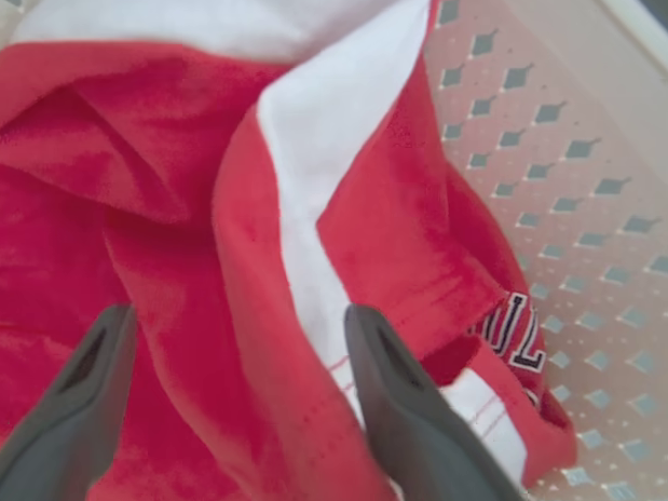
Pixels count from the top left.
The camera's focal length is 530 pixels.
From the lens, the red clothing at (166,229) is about 162mm away.
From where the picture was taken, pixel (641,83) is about 139mm away.
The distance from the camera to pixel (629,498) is 147mm.
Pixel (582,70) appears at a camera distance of 146mm.
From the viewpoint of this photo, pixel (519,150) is 174mm away.
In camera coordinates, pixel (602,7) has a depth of 135mm.
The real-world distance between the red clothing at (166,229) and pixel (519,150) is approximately 113mm.
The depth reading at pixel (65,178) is 156mm.
